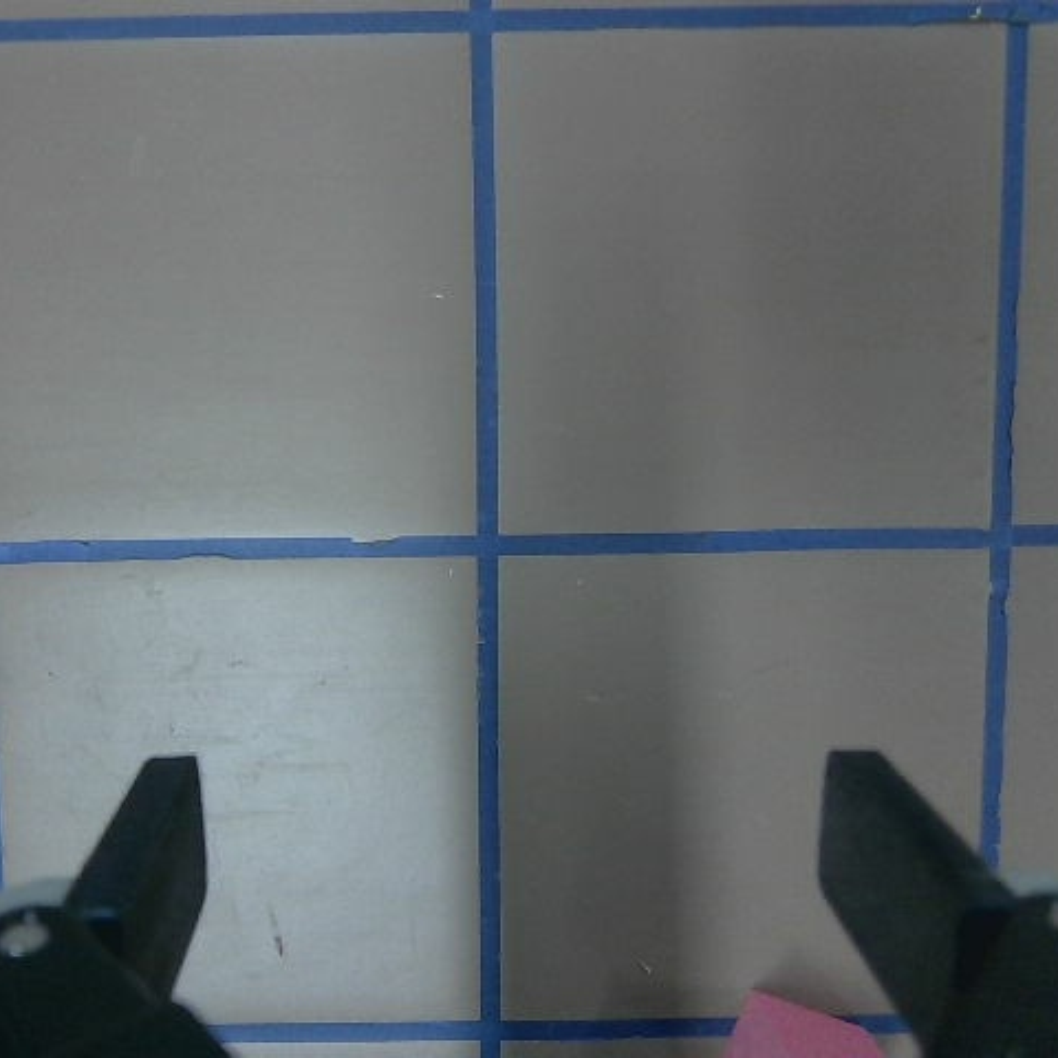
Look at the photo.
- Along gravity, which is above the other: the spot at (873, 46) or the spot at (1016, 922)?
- The spot at (1016, 922)
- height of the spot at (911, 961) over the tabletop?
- 14.6 inches
